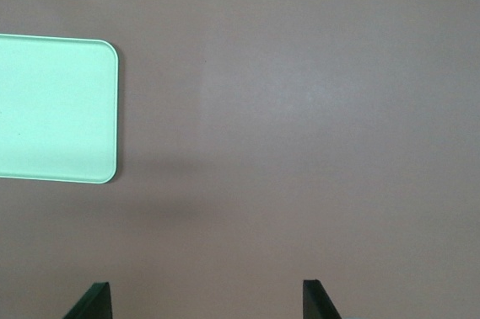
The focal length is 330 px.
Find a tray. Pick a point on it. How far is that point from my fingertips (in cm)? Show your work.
Where the fingertips would meet: at (207, 285), depth ≈ 16.4 cm
Tray: at (36, 96), depth ≈ 60.8 cm
Ahead = object depth - fingertip depth = 60.8 - 16.4 = 44.4 cm
Right of the fingertips ≈ -35.0 cm
Down from the fingertips ≈ -19.3 cm
Straight-line distance = sqrt(ahead^2 + right^2 + down^2) = sqrt(44.4^2 + (-35.0)^2 + (-19.3)^2) = 59.7 cm
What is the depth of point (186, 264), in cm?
65.6
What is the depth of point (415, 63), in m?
0.589
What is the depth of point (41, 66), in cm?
59.9
